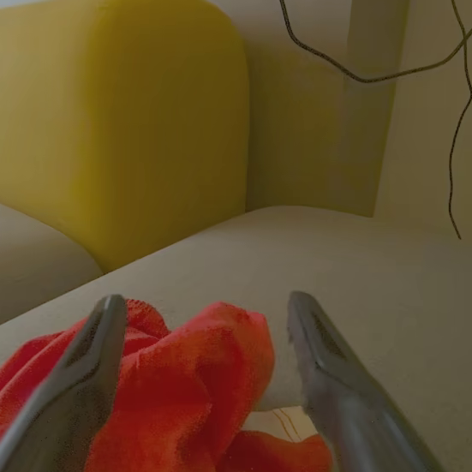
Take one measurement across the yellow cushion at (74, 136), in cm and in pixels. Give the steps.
True size ≈ 40.6 cm
Edge pixels: (50, 1), (98, 264)
Size in pixels = √((98 − 50)² + (264 − 1)²) = 267 px
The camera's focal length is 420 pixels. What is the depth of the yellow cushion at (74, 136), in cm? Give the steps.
Depth = focal length × true size / size in pixels = 420 × 40.6 / 267 = 63.9 cm
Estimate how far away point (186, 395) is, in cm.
17.6
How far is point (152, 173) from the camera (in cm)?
62.4
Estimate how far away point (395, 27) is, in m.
0.730
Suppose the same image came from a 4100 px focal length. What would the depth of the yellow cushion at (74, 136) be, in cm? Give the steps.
Depth = focal length × true size / size in pixels = 4100 × 40.6 / 267 = 623.4 cm
